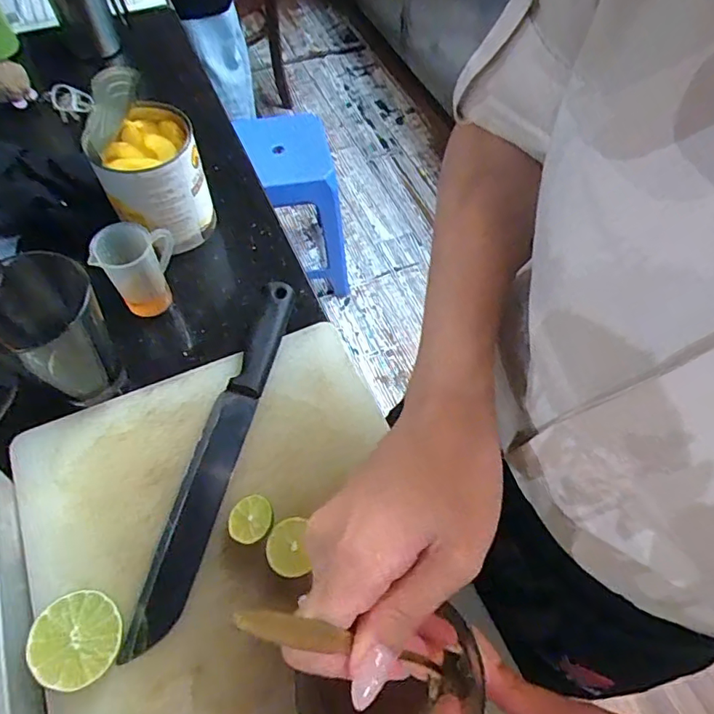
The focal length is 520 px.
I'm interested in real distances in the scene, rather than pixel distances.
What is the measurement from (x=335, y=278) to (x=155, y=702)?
50.15 inches

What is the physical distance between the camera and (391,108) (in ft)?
6.67

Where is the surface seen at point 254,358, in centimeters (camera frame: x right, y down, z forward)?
(-9.3, 0.2, 47.1)

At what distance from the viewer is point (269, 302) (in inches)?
19.19

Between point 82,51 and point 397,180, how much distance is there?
1.26m

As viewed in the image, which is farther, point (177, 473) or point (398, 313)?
point (398, 313)

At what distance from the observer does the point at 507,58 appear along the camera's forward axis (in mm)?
274

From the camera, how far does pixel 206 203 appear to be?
1.787ft

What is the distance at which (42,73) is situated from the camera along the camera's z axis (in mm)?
738

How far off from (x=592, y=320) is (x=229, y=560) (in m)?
0.32

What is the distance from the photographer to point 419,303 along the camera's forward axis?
5.130ft

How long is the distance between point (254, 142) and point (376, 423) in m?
0.98

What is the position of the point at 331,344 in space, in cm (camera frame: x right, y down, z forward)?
(-2.4, -1.2, 49.2)

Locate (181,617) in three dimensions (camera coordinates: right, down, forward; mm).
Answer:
(-125, 186, 369)

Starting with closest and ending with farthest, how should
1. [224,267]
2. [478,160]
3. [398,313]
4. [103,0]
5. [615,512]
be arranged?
[615,512]
[478,160]
[224,267]
[103,0]
[398,313]

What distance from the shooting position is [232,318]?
0.53m

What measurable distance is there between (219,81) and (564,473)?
1406 millimetres

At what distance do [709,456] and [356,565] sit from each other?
0.408ft

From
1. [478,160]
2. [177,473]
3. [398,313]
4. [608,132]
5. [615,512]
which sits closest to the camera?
[608,132]

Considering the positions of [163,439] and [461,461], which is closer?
[461,461]

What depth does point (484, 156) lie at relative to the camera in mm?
297

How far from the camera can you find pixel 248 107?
57.87 inches

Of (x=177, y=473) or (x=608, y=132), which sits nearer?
(x=608, y=132)
